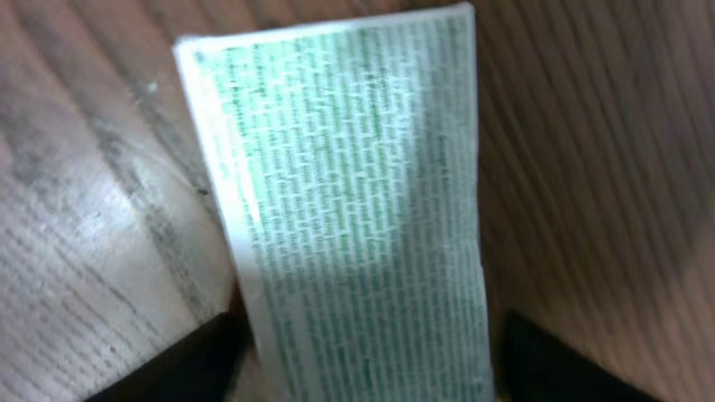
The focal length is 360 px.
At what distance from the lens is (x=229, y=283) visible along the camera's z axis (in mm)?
94

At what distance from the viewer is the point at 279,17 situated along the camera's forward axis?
81 mm

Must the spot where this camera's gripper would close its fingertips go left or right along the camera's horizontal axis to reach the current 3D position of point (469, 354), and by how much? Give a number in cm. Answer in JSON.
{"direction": "right", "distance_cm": 3.2}

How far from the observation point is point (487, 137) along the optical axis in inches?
3.74

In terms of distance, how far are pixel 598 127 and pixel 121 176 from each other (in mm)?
123

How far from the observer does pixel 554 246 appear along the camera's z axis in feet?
0.348

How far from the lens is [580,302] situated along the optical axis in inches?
4.43

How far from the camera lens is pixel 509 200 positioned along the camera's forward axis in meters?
0.100

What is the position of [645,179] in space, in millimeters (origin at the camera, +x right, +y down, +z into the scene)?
(84, -6, 105)

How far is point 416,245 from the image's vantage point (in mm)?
91

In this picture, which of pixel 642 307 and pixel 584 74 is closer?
pixel 584 74

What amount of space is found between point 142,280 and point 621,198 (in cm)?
13.4

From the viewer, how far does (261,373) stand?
10.0 centimetres

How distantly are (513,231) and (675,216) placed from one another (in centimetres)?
5.4

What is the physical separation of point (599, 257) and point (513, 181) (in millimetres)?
40

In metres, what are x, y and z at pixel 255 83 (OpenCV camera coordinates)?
(-0.022, -0.025, 0.076)

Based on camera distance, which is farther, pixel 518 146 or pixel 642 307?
pixel 642 307

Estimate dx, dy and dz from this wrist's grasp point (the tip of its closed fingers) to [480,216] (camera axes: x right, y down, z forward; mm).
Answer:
(34, -30, 5)

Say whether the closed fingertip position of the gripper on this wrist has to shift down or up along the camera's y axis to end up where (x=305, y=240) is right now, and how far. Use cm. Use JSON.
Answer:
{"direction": "up", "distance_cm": 2.4}

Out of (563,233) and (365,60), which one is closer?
(365,60)

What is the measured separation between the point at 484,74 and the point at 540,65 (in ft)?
0.051

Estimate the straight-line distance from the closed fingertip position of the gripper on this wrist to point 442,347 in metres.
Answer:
0.024

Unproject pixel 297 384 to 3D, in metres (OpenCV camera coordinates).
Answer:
(-0.016, 0.048, 0.095)

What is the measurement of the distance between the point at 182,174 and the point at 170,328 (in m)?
0.042

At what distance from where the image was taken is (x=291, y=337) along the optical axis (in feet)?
0.301
